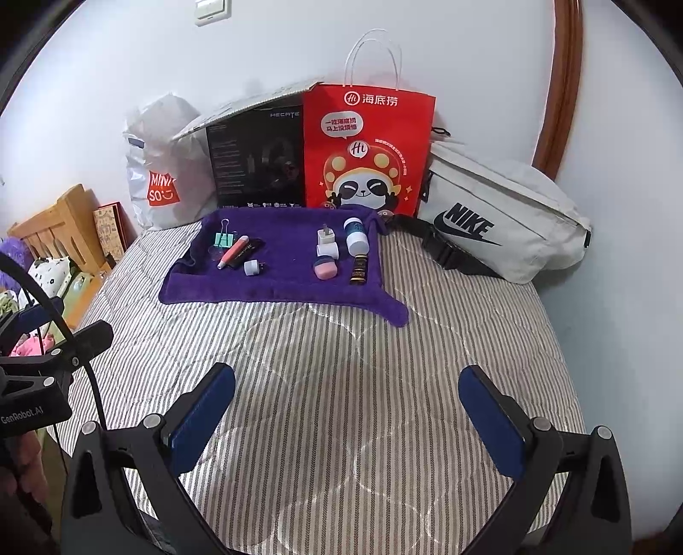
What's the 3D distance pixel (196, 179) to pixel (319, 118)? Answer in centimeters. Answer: 29.0 centimeters
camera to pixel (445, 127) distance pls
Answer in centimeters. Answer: 46.8 centimeters
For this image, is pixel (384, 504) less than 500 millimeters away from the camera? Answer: yes
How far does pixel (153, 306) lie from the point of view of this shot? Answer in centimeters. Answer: 36.0 centimeters
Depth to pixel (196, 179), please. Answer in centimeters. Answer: 45.7 centimeters
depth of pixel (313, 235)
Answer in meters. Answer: 0.482 meters
